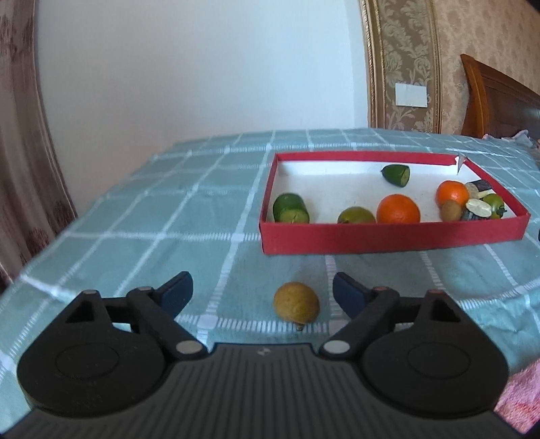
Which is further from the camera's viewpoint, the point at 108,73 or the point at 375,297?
the point at 108,73

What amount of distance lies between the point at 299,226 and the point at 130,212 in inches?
9.71

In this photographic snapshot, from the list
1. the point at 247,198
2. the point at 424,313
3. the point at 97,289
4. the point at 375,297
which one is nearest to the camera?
the point at 424,313

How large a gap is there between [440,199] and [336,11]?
0.834 meters

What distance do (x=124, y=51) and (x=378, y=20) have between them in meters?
0.883

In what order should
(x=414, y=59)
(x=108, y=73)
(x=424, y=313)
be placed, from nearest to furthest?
(x=424, y=313)
(x=108, y=73)
(x=414, y=59)

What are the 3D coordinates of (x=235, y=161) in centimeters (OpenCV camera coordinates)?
(-5.1, -9.8, 45.8)

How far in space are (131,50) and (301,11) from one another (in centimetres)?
59.8

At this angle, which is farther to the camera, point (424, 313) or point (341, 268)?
point (341, 268)

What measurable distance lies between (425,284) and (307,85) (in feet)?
2.642

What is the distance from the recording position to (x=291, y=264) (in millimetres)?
205

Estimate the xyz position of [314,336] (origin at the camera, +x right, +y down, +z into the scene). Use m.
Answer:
(0.032, 0.076, 0.143)

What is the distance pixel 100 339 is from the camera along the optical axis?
0.054m

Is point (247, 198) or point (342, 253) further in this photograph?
point (247, 198)

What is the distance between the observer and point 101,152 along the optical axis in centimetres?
76.8

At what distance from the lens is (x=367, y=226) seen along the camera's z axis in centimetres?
18.5

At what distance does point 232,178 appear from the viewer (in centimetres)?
38.1

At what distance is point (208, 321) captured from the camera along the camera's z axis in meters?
0.160

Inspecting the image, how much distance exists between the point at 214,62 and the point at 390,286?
0.815 meters

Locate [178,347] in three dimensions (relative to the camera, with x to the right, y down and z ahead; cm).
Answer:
(-2.4, 3.7, 6.0)

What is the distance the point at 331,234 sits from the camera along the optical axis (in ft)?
0.637

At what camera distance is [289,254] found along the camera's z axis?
0.214 m

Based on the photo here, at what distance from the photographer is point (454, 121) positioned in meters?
0.892
